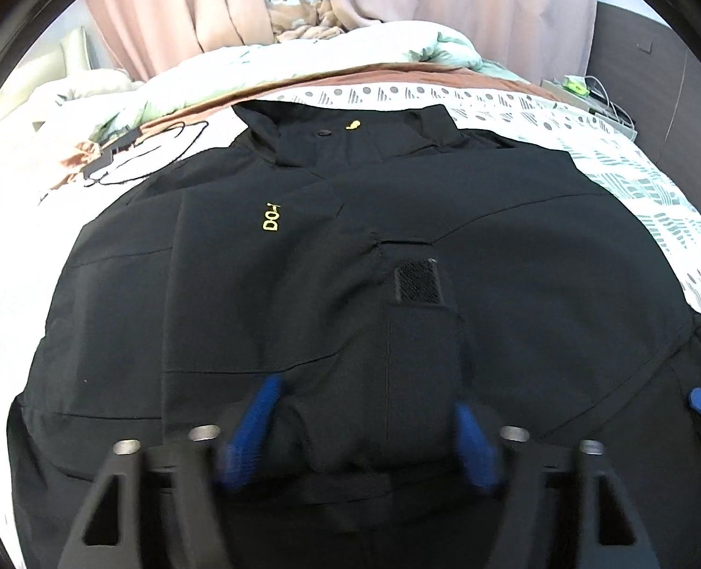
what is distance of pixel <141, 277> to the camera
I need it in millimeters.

154 mm.

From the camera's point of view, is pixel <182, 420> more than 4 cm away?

Yes.

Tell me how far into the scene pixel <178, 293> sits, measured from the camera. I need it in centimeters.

12.9 cm.

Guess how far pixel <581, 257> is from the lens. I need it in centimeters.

13.1 cm.

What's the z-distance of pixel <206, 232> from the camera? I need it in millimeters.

150 mm.

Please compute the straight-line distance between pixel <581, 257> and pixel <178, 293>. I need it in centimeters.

22.6 cm.

